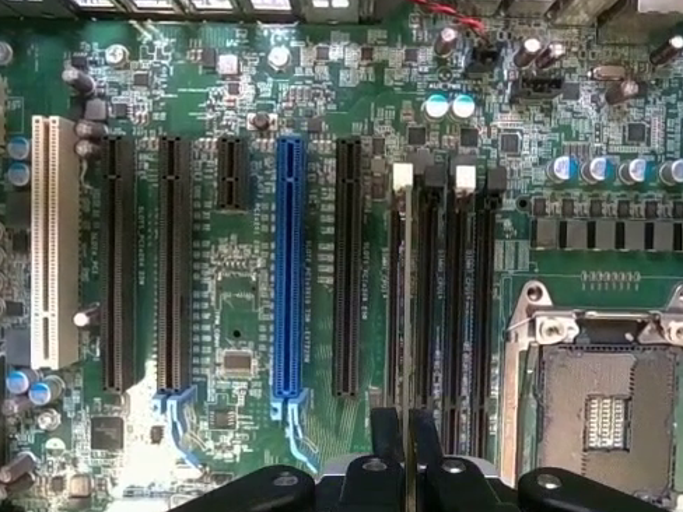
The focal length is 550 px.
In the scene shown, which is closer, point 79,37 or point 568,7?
point 568,7

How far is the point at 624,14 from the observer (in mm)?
173

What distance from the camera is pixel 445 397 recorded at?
19.8 cm

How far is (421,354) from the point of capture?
19.7 centimetres

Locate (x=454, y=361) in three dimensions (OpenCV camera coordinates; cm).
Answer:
(4.1, 3.8, 19.6)

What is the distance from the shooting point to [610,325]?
196 mm

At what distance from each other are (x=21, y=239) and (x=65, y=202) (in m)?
0.027

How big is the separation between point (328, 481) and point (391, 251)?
10.2 cm

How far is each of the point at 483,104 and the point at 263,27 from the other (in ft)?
0.275

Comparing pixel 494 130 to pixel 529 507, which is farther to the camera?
pixel 494 130

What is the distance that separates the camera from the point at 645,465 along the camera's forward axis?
0.644 feet

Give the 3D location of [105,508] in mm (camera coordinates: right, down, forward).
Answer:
(-87, 94, 205)

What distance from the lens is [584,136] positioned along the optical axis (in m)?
0.196

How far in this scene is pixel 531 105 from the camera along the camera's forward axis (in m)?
0.196

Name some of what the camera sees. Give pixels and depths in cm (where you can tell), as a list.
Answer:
- ram [405,432]
- motherboard [235,111]: 20.0 cm
- empty processor socket [606,406]: 19.7 cm

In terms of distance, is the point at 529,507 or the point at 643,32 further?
the point at 643,32

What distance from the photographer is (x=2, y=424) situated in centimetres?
20.0

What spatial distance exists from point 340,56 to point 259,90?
0.032m
